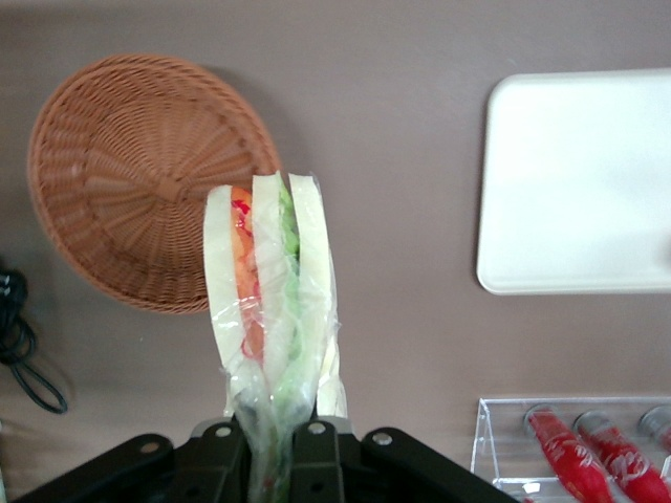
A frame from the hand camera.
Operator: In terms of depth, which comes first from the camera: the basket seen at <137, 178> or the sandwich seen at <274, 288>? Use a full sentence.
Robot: Of the basket seen at <137, 178> and the sandwich seen at <274, 288>, the lower depth value goes to the sandwich.
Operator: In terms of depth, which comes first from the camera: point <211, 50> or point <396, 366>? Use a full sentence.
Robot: Of point <211, 50> and point <396, 366>, the lower depth value goes to point <211, 50>.
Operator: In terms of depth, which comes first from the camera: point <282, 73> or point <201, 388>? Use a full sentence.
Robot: Of point <282, 73> and point <201, 388>, the lower depth value goes to point <282, 73>.
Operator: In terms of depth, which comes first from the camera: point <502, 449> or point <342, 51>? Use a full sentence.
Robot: Of point <502, 449> and point <342, 51>, the lower depth value goes to point <342, 51>.
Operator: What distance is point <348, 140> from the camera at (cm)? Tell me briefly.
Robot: In camera coordinates, point <348, 140> has a depth of 49.1 cm.
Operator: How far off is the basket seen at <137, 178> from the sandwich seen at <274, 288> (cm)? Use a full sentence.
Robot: In the real scene, the sandwich seen at <274, 288> and the basket seen at <137, 178> are separated by 42.5 cm, point to point.
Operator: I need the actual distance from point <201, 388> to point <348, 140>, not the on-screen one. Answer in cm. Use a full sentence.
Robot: In the real scene, point <201, 388> and point <348, 140> are separated by 41.5 cm, point to point.
